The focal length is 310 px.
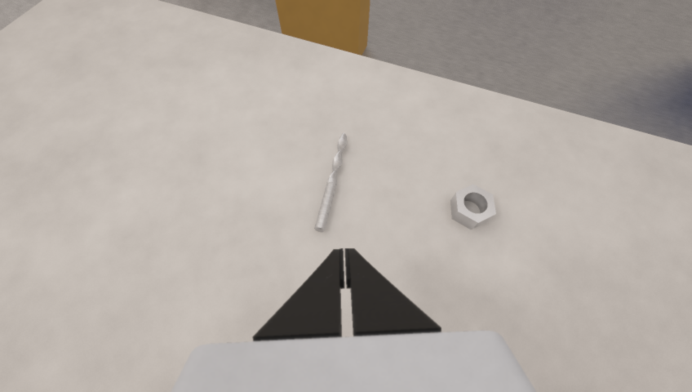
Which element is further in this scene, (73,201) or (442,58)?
(442,58)

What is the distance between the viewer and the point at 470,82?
5.213 feet

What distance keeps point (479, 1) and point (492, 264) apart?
2171 mm

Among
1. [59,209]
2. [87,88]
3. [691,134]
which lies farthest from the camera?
[691,134]

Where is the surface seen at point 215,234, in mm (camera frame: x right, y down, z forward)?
(-114, 34, 272)

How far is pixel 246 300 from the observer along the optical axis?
0.247 metres

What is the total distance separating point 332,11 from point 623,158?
1450 millimetres

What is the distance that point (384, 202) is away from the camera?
0.286m

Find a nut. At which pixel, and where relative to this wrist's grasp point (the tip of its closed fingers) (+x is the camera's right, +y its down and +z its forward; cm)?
(478, 200), offset (12.0, -2.8, 10.4)

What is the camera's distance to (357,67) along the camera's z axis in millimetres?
366

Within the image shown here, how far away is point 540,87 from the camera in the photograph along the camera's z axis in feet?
5.154

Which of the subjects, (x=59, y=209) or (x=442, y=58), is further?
(x=442, y=58)

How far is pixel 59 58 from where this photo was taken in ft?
1.224

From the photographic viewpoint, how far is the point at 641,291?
25.0cm

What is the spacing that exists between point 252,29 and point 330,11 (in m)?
1.245

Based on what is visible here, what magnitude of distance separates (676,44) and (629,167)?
7.389 ft

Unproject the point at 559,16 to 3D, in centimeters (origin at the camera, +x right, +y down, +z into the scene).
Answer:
(125.7, -105.5, 182.9)

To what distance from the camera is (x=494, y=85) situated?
157.9 centimetres
